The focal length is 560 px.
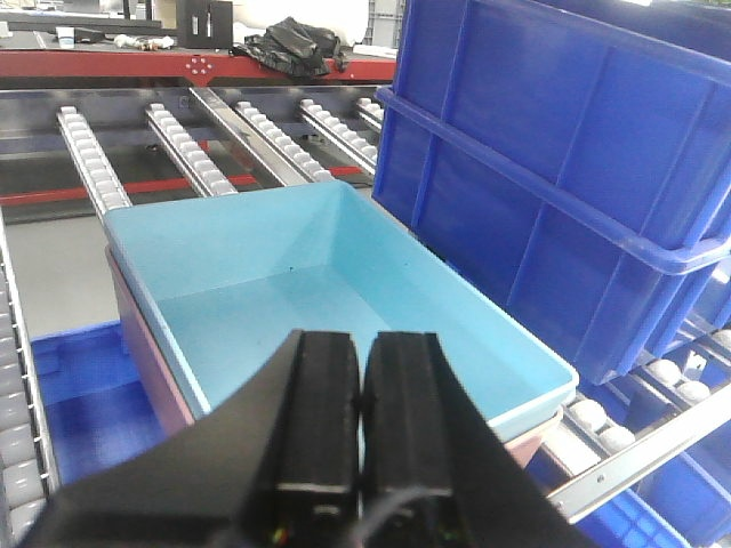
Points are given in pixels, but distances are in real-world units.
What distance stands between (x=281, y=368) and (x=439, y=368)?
0.028 m

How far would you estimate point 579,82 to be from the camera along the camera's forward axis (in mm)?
537

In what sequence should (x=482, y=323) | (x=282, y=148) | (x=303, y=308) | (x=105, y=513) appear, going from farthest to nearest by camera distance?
1. (x=282, y=148)
2. (x=303, y=308)
3. (x=482, y=323)
4. (x=105, y=513)

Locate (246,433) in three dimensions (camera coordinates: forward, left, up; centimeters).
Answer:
(7.8, 1.5, -2.6)

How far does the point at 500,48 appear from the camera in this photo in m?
0.607

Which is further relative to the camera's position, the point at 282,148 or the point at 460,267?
the point at 282,148

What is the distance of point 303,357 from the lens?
0.106m

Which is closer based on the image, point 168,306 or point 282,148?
point 168,306

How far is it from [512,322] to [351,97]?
923mm

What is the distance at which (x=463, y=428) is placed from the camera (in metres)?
0.085

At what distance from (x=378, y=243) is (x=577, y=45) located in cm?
26.2

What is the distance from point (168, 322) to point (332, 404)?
459 millimetres

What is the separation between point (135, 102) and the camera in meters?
1.013

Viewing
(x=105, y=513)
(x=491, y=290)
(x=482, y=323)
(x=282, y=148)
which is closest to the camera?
(x=105, y=513)

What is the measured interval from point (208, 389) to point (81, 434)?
75.5cm

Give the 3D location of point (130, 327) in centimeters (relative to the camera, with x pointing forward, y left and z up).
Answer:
(49.4, 19.6, -6.9)

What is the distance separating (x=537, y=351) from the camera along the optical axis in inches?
16.48

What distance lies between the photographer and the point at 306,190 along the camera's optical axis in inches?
22.51

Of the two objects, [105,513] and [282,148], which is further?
[282,148]

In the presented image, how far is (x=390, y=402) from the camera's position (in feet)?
0.294

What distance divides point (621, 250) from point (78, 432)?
3.283 feet

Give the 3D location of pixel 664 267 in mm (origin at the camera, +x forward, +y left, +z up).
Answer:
(492, -266, -17)

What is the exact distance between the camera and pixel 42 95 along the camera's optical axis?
0.944 meters
